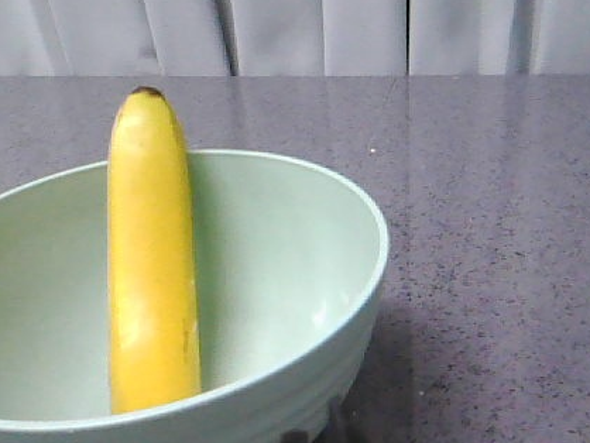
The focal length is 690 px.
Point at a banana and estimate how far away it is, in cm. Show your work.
Pixel: (150, 201)
Opposite edges: (108, 250), (192, 248)
Span in the image = sqrt((192 - 108)**2 + (250 - 248)**2) = 84 px
Actual span ~ 3.8 cm
Distance from the camera = focal length * actual span / span in the image = 690 * 3.8 / 84 = 31.2 cm
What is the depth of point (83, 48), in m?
0.80
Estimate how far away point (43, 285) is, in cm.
34.4
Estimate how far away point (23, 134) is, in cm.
67.7
